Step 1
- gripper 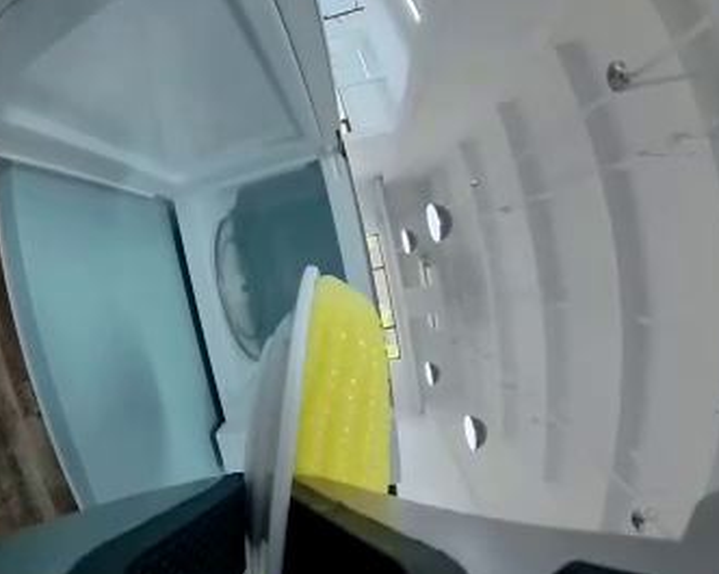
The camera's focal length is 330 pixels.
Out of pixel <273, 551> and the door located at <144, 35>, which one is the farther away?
From the camera's viewpoint, the farther of pixel <273, 551> and the door located at <144, 35> is the door located at <144, 35>.

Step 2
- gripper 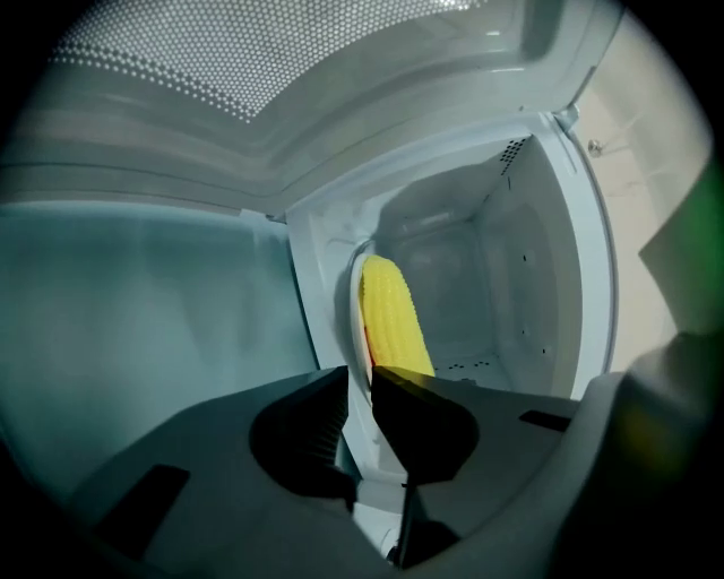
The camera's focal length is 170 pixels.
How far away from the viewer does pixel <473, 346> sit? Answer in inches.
Pixel <473, 346> sits 11.9 in from the camera.

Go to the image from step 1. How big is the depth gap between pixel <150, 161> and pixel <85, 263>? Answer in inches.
Pixel <150, 161> sits deeper in the scene than pixel <85, 263>, by 2.1 in.

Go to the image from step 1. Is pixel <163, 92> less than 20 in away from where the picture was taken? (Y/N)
Y.

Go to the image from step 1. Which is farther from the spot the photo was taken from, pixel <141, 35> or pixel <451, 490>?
Comparing pixel <451, 490> and pixel <141, 35>, the more distant object is pixel <451, 490>.

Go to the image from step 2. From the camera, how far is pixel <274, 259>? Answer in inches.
From where the picture was taken, pixel <274, 259> is about 5.8 in away.

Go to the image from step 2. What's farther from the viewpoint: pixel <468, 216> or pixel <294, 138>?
For pixel <468, 216> versus pixel <294, 138>, the deeper object is pixel <468, 216>.

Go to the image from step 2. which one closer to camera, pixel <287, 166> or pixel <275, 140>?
In the depth comparison of pixel <287, 166> and pixel <275, 140>, the closer one is pixel <275, 140>.

